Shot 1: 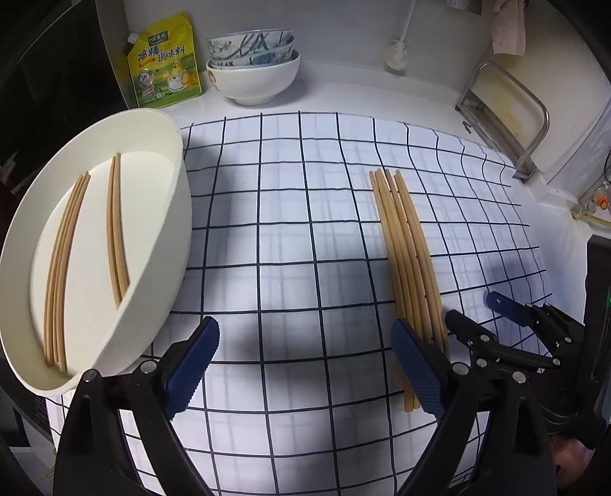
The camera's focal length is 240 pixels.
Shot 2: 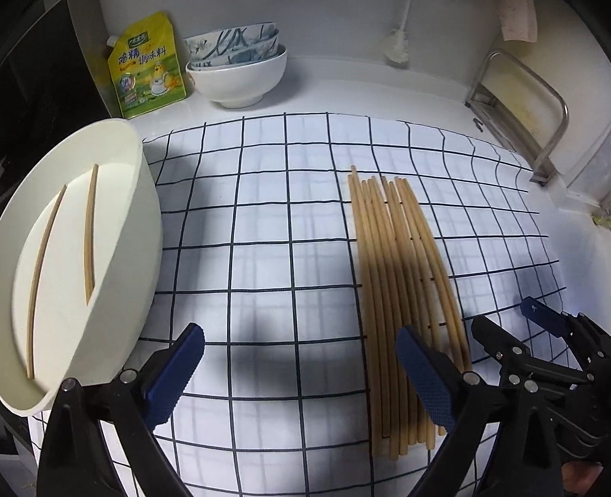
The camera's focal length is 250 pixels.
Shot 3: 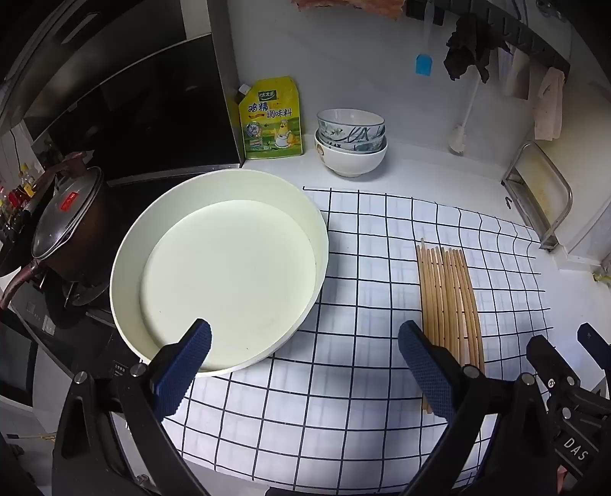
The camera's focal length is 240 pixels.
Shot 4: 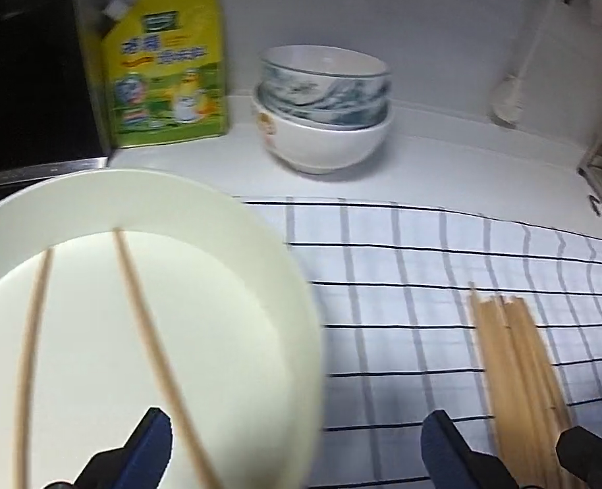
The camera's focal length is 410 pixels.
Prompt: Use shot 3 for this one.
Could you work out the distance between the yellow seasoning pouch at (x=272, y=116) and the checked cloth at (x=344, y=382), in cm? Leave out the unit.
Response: 47.9

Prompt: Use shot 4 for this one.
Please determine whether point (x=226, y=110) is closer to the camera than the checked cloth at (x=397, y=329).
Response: no

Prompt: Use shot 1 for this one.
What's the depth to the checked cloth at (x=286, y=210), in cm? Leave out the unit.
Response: 21.4

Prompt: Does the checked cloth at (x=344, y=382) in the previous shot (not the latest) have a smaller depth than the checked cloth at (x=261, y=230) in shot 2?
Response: no

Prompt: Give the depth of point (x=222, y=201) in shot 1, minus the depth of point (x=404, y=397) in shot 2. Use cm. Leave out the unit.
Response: 7.4

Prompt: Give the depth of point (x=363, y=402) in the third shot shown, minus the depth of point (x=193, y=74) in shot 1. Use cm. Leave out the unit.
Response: -5.1

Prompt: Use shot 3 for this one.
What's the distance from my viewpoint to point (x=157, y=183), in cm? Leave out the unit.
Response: 46.4

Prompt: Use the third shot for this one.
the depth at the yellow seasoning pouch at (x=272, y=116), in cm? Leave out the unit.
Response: 41.7

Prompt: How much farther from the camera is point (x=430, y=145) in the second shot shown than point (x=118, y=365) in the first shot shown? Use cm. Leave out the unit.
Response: 14.2

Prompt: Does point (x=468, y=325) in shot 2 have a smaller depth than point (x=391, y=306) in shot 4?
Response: yes

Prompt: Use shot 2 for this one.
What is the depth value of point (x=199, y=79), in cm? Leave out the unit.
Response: 22.2

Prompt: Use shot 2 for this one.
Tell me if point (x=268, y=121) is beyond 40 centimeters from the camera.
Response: no

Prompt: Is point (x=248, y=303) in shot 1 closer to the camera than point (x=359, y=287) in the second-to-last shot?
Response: yes

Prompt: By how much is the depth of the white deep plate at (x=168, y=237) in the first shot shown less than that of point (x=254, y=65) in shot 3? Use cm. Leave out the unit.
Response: 21.6

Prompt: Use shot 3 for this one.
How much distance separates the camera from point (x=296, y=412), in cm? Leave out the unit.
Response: 22.1

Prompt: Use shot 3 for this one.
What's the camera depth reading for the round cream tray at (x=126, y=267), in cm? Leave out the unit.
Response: 26.3

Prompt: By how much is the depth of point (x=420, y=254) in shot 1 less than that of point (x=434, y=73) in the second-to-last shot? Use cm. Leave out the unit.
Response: 9.5

